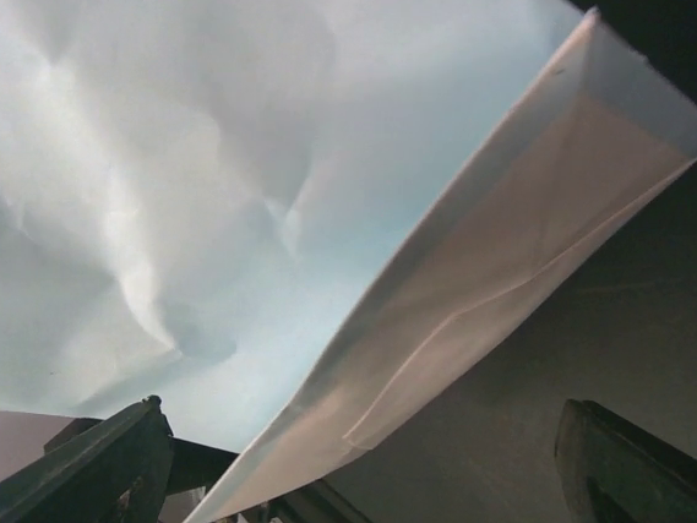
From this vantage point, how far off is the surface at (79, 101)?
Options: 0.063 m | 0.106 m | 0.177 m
0.106 m
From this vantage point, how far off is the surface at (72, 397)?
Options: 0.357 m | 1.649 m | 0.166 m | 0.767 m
0.166 m
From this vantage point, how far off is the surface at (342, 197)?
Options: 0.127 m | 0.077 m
0.127 m
